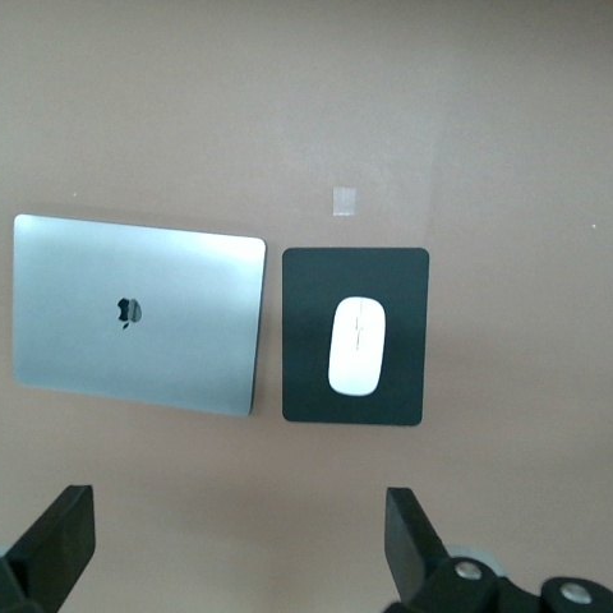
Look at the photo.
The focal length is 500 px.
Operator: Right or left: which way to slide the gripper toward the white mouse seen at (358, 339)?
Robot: right
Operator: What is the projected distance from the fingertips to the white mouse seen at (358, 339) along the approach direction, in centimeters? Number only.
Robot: 40.6
